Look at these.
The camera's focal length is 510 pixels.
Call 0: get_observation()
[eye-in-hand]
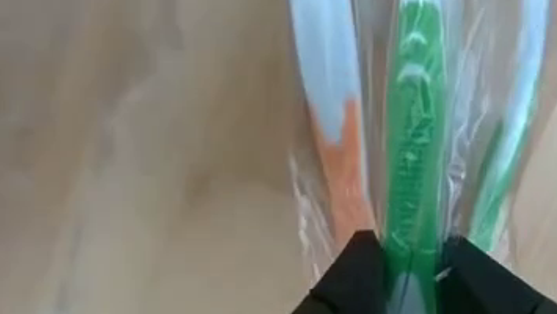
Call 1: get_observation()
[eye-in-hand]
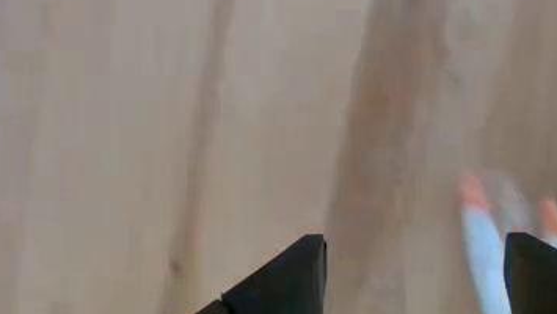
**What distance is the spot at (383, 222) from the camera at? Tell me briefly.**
It's roughly 17 cm from the lens.

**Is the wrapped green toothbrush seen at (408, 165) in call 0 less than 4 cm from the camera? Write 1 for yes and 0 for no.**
0

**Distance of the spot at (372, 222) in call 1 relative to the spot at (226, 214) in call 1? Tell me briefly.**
Just about 5 cm.

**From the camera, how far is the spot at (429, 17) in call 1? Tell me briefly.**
Looks like 16 cm.

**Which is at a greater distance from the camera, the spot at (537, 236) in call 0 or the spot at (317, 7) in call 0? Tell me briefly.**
That's the spot at (537, 236) in call 0.

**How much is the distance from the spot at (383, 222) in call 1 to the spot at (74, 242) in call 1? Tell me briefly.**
It's about 10 cm.

